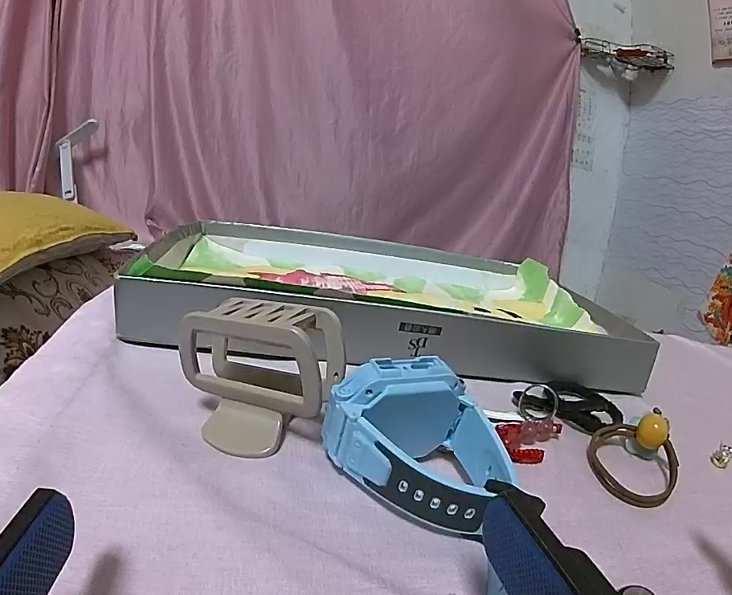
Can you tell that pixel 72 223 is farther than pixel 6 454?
Yes

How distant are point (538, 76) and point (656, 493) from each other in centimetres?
148.3

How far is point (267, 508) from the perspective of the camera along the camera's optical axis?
145mm

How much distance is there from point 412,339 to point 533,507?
164 millimetres

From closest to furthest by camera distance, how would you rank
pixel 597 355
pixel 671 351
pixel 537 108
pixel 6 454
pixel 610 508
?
pixel 6 454, pixel 610 508, pixel 597 355, pixel 671 351, pixel 537 108

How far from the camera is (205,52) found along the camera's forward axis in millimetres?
1276

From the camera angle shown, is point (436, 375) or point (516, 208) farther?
point (516, 208)

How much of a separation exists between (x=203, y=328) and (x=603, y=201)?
1678mm

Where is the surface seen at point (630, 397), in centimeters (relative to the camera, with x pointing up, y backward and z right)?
(-6.1, -29.9, 18.3)

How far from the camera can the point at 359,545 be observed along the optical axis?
136 millimetres

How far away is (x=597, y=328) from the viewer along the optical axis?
1.244 feet

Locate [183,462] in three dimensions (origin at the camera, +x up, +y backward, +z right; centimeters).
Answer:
(-5.8, -15.8, -6.3)

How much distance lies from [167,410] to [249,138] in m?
1.310

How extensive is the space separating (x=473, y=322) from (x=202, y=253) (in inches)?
10.95

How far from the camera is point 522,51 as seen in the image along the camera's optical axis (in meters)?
1.345

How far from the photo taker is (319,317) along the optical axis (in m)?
0.182

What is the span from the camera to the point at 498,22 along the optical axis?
130.7 cm

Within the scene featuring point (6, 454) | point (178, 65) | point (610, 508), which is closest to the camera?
point (6, 454)

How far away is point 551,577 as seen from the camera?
7.8cm

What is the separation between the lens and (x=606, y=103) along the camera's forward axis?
4.811 ft

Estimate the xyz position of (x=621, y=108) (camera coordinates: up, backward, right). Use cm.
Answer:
(66.8, -147.4, 91.0)

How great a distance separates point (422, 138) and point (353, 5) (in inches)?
17.93

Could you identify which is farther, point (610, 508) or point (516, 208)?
point (516, 208)
